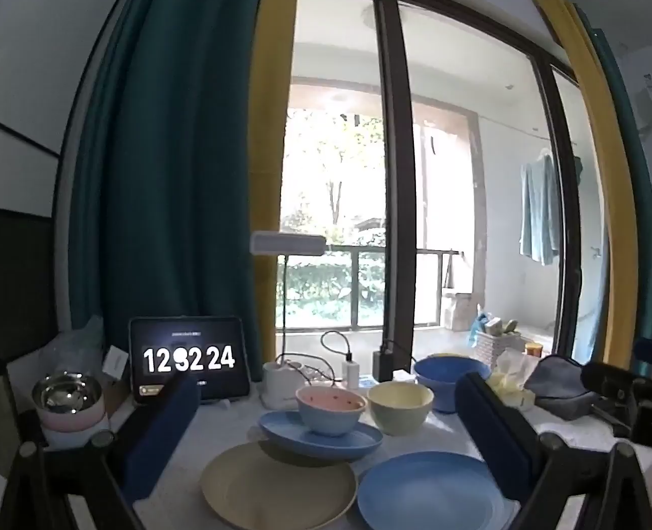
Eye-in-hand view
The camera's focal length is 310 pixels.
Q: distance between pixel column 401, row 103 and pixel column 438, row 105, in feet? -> ~6.3 ft.
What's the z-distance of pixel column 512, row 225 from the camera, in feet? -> ~7.9 ft.
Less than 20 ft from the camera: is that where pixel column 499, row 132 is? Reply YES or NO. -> YES.
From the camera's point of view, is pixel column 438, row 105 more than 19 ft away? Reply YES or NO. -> NO.
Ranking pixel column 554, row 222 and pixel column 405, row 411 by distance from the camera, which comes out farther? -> Pixel column 554, row 222.
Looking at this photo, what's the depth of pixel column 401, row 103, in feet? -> ~2.7 ft.
